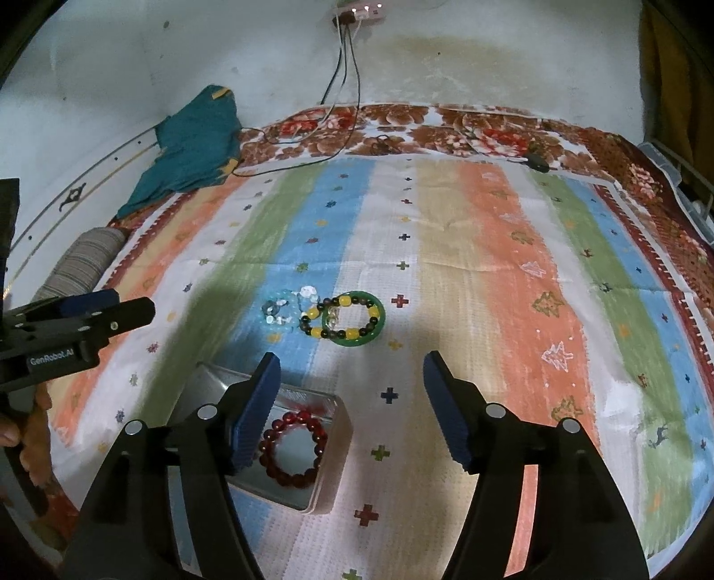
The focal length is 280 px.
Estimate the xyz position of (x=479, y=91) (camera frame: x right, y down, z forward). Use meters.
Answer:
(0.410, -0.667, 0.663)

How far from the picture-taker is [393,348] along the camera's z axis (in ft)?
0.905

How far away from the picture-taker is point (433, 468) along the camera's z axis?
7.36 inches

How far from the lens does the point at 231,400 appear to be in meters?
0.080

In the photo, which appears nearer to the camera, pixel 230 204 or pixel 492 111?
pixel 230 204

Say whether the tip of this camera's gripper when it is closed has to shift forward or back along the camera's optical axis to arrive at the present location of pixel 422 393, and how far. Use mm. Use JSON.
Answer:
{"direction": "forward", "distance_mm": 108}

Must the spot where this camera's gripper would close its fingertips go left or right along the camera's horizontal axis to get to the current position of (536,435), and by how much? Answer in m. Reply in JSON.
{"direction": "right", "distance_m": 0.056}

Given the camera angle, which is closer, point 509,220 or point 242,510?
point 242,510

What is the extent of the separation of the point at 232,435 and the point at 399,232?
0.373m

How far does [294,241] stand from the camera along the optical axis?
1.409 feet

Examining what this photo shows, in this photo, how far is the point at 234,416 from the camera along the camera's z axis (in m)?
0.072

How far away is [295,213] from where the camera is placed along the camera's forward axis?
487 mm

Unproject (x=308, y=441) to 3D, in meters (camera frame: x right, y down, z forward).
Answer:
(-0.043, 0.134, 0.216)

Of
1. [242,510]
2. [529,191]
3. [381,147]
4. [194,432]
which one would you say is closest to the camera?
[194,432]

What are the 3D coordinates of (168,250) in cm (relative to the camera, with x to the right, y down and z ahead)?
(-39.2, -8.6, 47.2)

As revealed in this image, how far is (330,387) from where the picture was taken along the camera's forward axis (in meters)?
0.258

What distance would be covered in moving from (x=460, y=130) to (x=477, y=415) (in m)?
0.824

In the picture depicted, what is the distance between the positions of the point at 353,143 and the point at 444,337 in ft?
2.137

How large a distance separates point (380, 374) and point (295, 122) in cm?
93.3

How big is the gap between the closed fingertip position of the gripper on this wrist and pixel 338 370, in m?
0.148

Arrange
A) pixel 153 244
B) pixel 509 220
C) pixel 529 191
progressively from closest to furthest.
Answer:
pixel 509 220
pixel 529 191
pixel 153 244

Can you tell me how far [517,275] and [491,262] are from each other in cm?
4.2

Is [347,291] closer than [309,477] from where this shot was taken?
No

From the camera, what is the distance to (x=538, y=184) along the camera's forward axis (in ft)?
1.584

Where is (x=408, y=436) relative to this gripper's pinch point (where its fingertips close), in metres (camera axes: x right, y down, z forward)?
(0.043, 0.088, 0.082)

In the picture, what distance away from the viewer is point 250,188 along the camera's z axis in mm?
599

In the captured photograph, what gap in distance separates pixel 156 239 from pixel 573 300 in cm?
81.6
